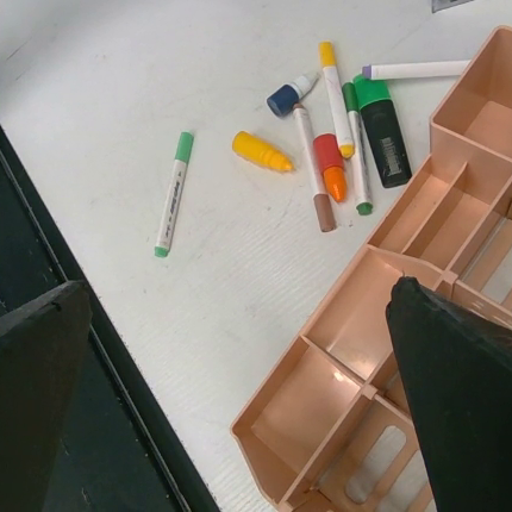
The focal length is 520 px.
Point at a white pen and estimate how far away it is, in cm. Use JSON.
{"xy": [183, 151], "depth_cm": 48.4}
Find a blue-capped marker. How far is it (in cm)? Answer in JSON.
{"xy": [281, 101], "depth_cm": 45.1}
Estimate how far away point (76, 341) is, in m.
0.137
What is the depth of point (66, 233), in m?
0.508
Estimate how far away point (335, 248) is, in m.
0.410
